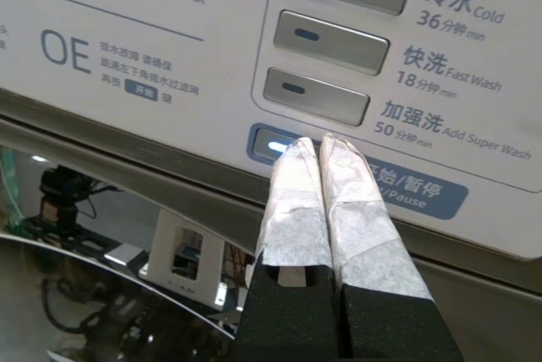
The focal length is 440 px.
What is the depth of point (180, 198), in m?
0.15
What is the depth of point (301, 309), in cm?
7.6
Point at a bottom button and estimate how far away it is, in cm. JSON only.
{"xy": [303, 93], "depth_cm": 11.8}
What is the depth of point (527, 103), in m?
0.11
